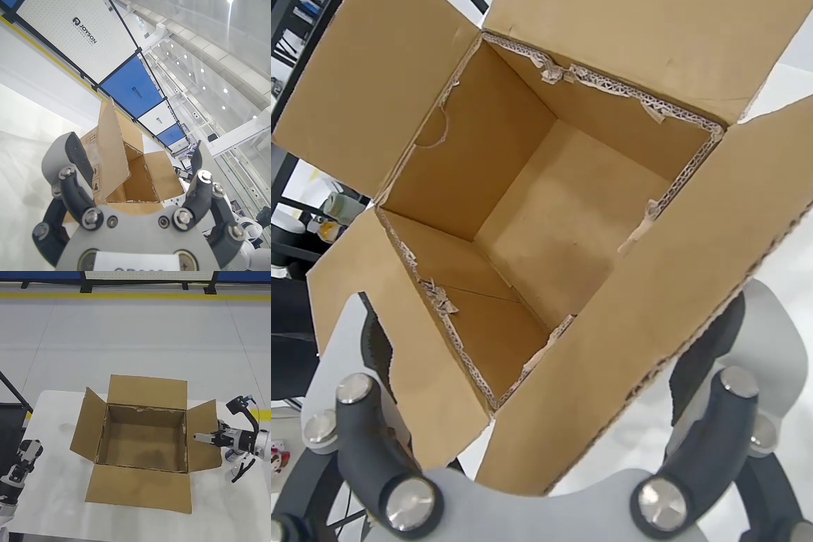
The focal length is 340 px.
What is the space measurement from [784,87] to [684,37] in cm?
18.9

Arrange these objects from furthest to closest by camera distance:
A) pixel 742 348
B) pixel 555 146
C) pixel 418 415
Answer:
pixel 555 146 → pixel 418 415 → pixel 742 348

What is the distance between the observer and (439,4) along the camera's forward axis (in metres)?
0.344

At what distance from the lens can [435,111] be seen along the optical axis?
39.5 cm

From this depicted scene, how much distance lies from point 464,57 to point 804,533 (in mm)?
454

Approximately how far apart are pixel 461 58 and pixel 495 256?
0.261 meters

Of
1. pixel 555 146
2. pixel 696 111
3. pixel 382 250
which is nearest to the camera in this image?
pixel 696 111

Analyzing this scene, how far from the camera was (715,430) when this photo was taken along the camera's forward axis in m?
0.070

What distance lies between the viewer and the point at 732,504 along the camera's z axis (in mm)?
277

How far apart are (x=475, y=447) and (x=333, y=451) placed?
41.5 cm

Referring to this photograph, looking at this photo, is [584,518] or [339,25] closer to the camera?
[584,518]

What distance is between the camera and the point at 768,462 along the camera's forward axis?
0.076 metres

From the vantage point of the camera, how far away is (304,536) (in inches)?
2.66

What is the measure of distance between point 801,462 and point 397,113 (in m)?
0.512

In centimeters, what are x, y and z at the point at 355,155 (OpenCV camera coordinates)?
(-22.1, -13.0, 39.2)

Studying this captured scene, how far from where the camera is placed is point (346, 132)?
378 millimetres

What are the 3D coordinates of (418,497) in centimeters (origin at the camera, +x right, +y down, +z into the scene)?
(-2.3, 4.2, 6.3)

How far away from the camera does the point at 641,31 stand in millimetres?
223

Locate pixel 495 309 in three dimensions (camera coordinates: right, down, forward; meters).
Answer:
(-0.056, 0.048, 0.382)

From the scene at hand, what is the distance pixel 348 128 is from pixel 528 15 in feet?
0.767

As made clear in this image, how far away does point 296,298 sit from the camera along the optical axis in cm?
84.9

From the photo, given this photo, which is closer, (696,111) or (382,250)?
(696,111)
